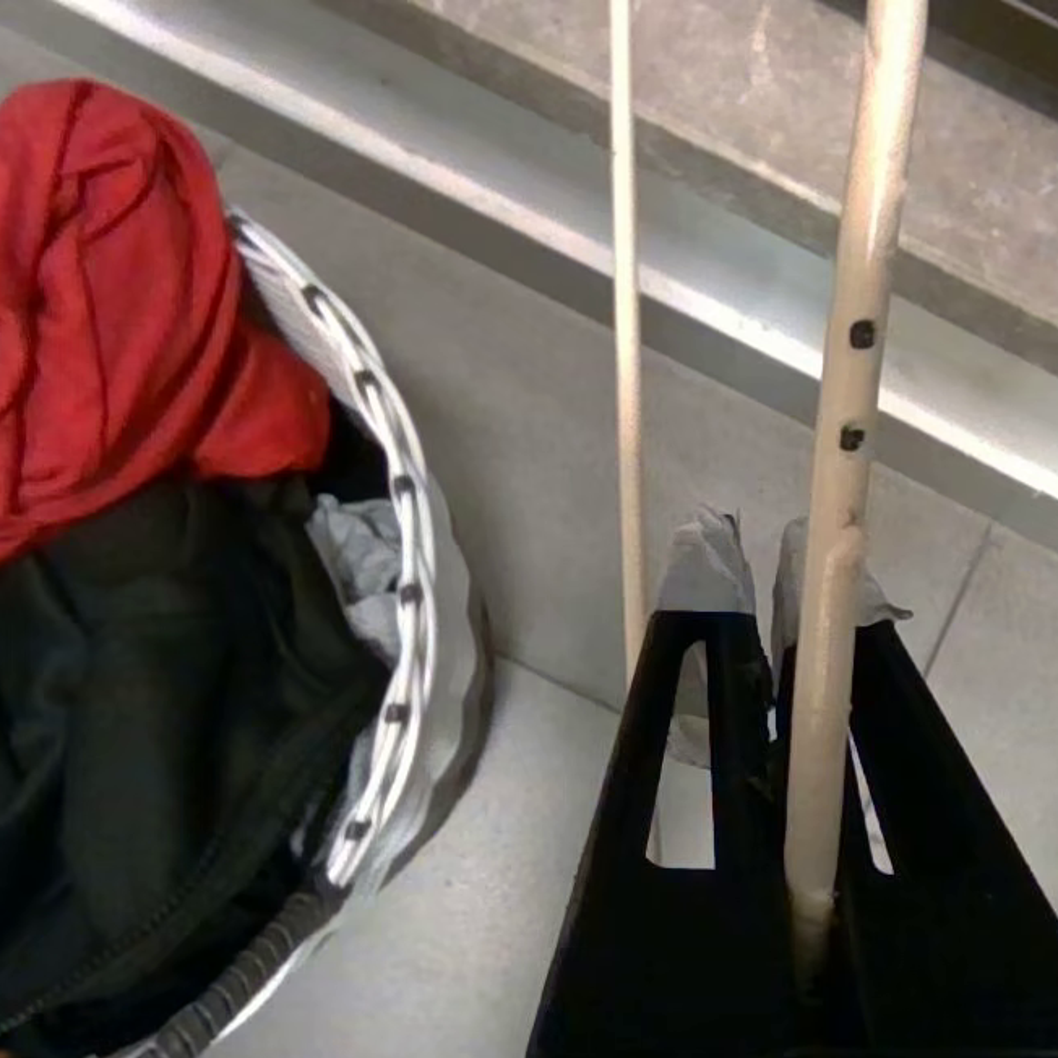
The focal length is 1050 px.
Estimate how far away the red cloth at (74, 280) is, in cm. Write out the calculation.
Physical span ≈ 13.1 cm
Endpoints: (17, 91), (138, 487)
Apparent span = sqrt((138 - 17)^2 + (487 - 91)^2) = 414 px
Depth = focal length * physical span / apparent span = 1050 * 13.1 / 414 = 33.2 cm
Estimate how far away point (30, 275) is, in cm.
32.9
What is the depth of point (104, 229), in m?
0.338
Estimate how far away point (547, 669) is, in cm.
70.4
